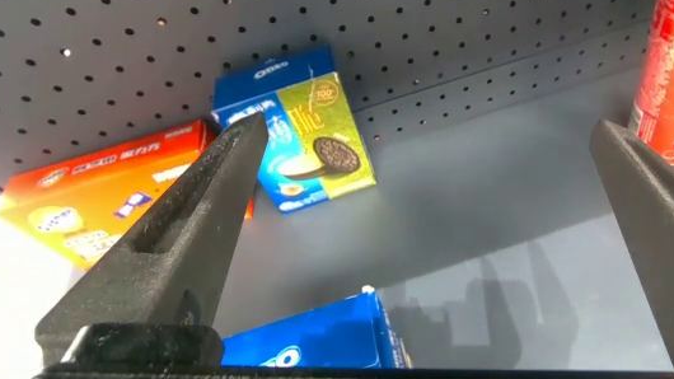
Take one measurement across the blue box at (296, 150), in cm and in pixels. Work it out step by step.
Actual span ≈ 13.8 cm
Opposite edges: (263, 61), (315, 202)
Span in pixels = sqrt((315 - 263)^2 + (202 - 61)^2) = 150 px
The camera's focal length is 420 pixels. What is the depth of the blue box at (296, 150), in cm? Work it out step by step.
Depth = focal length * actual span / span in pixels = 420 * 13.8 / 150 = 38.6 cm
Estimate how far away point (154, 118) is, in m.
0.359
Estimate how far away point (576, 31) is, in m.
0.402
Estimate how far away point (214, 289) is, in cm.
9.2
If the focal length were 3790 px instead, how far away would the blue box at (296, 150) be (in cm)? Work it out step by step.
Depth = focal length * actual span / span in pixels = 3790 * 13.8 / 150 = 348.7 cm
